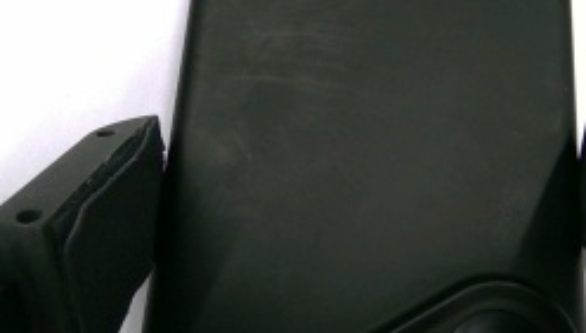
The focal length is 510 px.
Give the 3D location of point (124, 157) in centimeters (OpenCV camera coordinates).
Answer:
(-2.6, -0.2, 8.1)

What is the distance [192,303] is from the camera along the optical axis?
0.084 m

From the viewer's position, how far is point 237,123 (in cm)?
9.0

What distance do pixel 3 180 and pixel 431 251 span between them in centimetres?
8.6

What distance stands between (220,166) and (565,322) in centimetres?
6.2

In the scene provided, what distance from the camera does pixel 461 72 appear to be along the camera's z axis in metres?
0.090

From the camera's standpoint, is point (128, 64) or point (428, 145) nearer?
point (428, 145)

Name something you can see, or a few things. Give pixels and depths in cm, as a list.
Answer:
- case (369, 98): 9.0 cm

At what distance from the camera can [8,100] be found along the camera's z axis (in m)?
0.112

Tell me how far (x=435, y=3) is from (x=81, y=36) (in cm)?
7.6

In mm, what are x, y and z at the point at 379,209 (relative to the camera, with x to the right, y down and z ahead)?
(15, 7, 85)

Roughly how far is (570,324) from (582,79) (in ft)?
0.180

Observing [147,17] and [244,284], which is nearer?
[244,284]

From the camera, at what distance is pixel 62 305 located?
6.6 centimetres

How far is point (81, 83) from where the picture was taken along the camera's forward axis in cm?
11.2

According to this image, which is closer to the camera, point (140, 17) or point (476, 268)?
point (476, 268)

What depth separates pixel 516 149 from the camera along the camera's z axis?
8.6 cm

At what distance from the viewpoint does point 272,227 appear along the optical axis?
8.6cm
